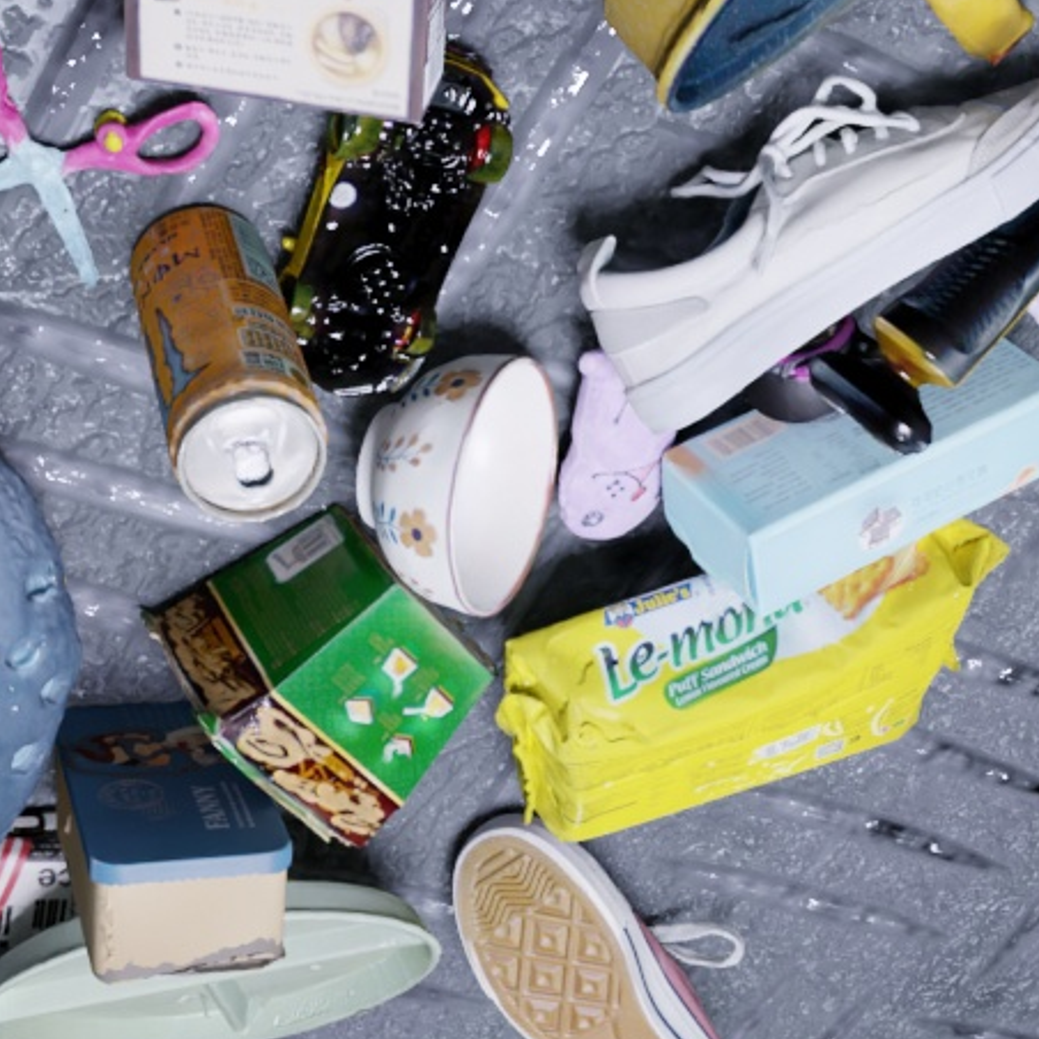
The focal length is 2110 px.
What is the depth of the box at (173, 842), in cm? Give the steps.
Endpoints: (173, 702), (173, 972)
True size ≈ 11.9 cm
Size in pixels = 972 − 702 = 270 px
Depth = focal length × true size ÷ size in pixels = 2110 × 11.9 ÷ 270 = 93.0 cm
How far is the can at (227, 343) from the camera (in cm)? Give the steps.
Endpoints: (188, 204), (267, 519)
True size ≈ 12.5 cm
Size in pixels = √((267 − 188)² + (519 − 204)²) = 325 px
Depth = focal length × true size ÷ size in pixels = 2110 × 12.5 ÷ 325 = 81.2 cm
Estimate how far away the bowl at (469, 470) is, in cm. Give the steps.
Endpoints: (472, 355), (472, 619)
True size ≈ 11.4 cm
Size in pixels = 619 − 355 = 264 px
Depth = focal length × true size ÷ size in pixels = 2110 × 11.4 ÷ 264 = 91.1 cm
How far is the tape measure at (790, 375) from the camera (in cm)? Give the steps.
Endpoints: (750, 408), (864, 330)
True size ≈ 6.2 cm
Size in pixels = √((864 − 750)² + (408 − 330)²) = 138 px
Depth = focal length × true size ÷ size in pixels = 2110 × 6.2 ÷ 138 = 94.8 cm
